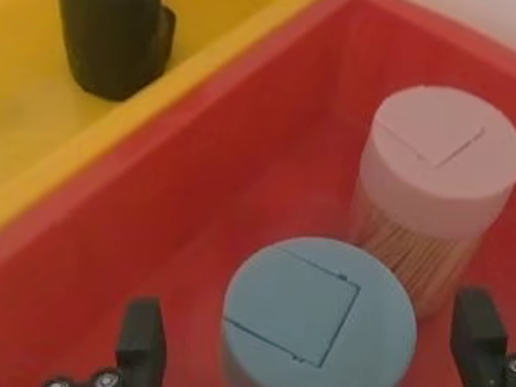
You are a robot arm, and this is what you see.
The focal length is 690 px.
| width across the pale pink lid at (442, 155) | 4.5 cm |
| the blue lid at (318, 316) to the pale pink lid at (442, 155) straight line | 7.2 cm |
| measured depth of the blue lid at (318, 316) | 16.6 cm |
